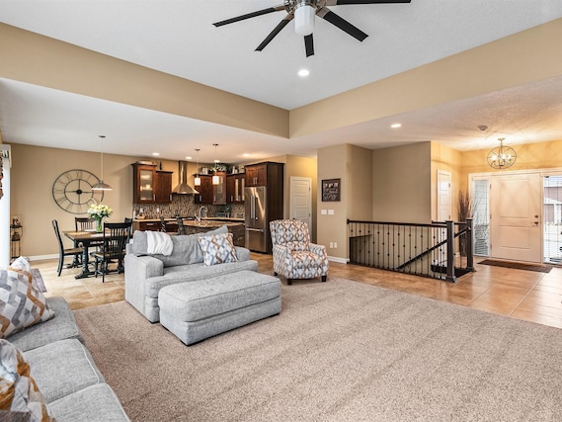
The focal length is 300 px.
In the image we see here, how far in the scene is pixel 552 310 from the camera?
3.86 m

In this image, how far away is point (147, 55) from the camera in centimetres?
376

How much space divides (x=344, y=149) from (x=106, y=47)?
484 centimetres

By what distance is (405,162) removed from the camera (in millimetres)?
7073

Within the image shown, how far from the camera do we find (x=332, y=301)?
3.99 m

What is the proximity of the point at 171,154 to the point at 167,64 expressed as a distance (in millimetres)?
4285

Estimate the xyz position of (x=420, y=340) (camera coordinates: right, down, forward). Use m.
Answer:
(1.32, 1.24, 2.91)

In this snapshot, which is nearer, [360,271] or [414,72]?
[414,72]

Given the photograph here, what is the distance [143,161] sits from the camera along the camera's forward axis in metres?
8.23

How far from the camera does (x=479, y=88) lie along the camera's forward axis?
3.79 m

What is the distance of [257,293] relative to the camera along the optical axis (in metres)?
3.18

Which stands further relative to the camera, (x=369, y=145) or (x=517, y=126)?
(x=369, y=145)

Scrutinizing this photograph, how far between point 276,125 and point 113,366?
4.70m

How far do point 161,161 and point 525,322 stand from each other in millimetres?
8695

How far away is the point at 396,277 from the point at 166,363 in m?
4.32

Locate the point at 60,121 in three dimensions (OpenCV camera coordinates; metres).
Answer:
(-3.62, -1.47, 4.74)

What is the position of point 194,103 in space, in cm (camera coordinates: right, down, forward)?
(-136, -167, 458)

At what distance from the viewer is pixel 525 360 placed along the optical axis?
260cm

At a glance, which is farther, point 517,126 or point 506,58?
point 517,126

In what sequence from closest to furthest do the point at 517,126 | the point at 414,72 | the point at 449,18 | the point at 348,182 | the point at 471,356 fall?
the point at 471,356 → the point at 449,18 → the point at 414,72 → the point at 517,126 → the point at 348,182

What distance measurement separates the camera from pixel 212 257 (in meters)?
3.99

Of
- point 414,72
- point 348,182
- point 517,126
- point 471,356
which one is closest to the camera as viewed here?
point 471,356

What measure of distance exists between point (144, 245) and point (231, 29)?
2.75 meters
